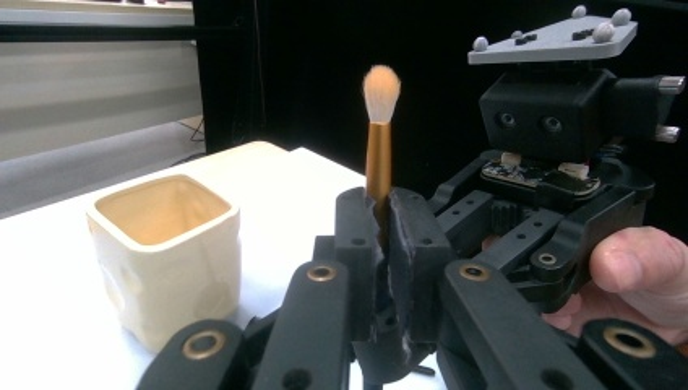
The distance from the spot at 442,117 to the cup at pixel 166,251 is 83.3 cm.
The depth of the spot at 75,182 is 145.8 cm.
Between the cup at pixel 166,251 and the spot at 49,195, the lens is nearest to the cup at pixel 166,251.
